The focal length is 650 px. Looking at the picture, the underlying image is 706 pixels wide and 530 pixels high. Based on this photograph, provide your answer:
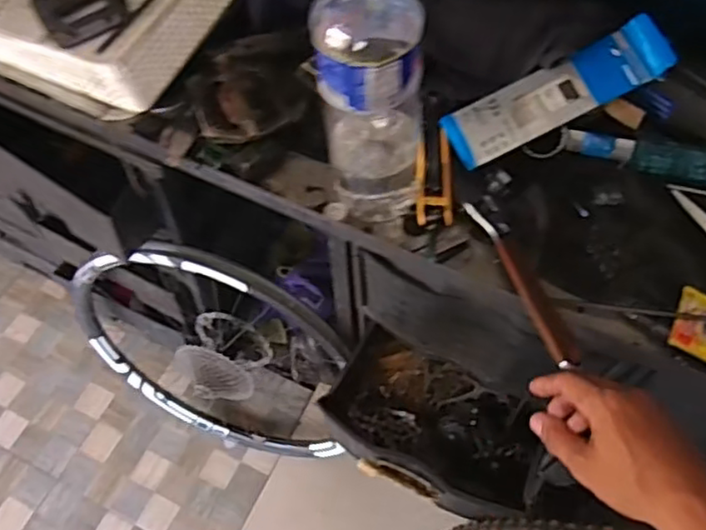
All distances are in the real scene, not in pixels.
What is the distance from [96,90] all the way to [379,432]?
1.777 ft

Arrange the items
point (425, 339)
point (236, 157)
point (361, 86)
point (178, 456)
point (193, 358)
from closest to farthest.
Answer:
point (361, 86) < point (236, 157) < point (425, 339) < point (193, 358) < point (178, 456)

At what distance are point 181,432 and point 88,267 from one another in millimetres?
482

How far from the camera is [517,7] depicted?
681mm

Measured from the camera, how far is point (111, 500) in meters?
1.360

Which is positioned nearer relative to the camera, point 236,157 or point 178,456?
point 236,157

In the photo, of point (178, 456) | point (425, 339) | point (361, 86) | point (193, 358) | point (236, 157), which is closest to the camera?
point (361, 86)

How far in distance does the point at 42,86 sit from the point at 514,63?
1.648 feet

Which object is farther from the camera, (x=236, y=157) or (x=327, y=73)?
(x=236, y=157)

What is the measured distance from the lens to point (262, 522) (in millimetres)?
1337

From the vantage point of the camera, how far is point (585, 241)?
66.4 centimetres

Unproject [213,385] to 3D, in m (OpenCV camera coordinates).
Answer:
(-0.237, 0.204, 1.141)

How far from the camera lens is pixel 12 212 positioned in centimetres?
121.3

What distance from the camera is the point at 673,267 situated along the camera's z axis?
2.094 ft

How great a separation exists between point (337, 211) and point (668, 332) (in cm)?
34.3

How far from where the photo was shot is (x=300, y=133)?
736mm

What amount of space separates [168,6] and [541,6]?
384 millimetres

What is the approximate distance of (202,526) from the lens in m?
1.322

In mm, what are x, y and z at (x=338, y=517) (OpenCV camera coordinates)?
(-27, 497, 1330)

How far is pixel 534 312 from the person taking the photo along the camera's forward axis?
60.2cm

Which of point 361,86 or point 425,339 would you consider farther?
point 425,339

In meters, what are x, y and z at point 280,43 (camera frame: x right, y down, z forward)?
(-0.081, -0.248, 0.718)

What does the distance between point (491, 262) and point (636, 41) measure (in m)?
0.280
